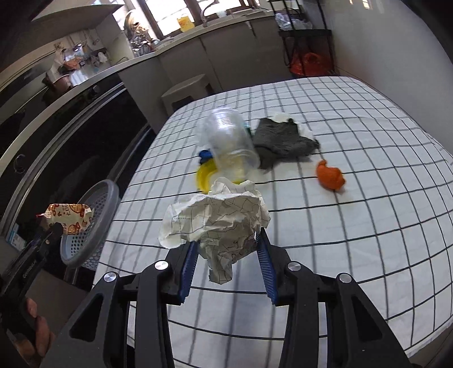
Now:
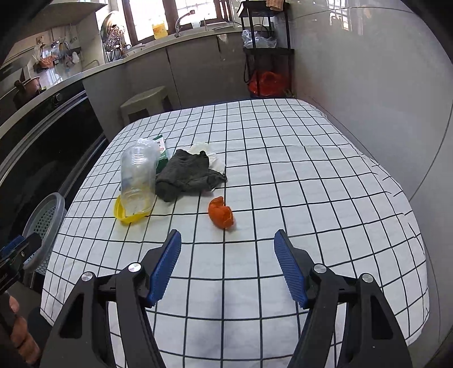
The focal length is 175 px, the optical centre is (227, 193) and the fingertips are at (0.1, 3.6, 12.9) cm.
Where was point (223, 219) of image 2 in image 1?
[336, 179]
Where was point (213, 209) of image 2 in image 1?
[323, 170]
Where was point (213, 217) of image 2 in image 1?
[324, 178]
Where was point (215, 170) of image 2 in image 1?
[306, 137]
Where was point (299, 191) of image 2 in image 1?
[384, 156]
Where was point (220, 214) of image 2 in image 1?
[332, 174]
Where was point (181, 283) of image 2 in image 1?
[305, 251]
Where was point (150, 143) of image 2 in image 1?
[232, 110]
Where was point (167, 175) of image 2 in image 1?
[262, 140]
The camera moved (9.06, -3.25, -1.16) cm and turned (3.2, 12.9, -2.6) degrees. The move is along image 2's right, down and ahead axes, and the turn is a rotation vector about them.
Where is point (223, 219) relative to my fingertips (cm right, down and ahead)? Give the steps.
Same point in image 1: (336, 179)
Lens distortion: too large to triangulate
Depth ≈ 21.2 cm
Right of the camera = (x - centre x) · depth / focal length = (223 - 227) · 21.2 / 175 = -0.5 cm
Down from the camera = (y - centre y) · depth / focal length = (219 - 193) · 21.2 / 175 = 3.1 cm
From the fingertips = (right, down, depth) - fingertips = (-0.5, 3.1, 21.2) - (0.1, 3.6, 12.9) = (-0.6, -0.5, 8.3) cm
Between the fingers? no
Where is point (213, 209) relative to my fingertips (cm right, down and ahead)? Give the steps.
Same point in image 1: (323, 170)
Lens distortion: too large to triangulate
Depth ≈ 21.9 cm
Right of the camera = (x - centre x) · depth / focal length = (213 - 227) · 21.9 / 175 = -1.8 cm
Down from the camera = (y - centre y) · depth / focal length = (209 - 193) · 21.9 / 175 = 2.0 cm
From the fingertips = (right, down, depth) - fingertips = (-1.8, 2.0, 21.9) - (0.1, 3.6, 12.9) = (-1.9, -1.6, 9.0) cm
Between the fingers? no
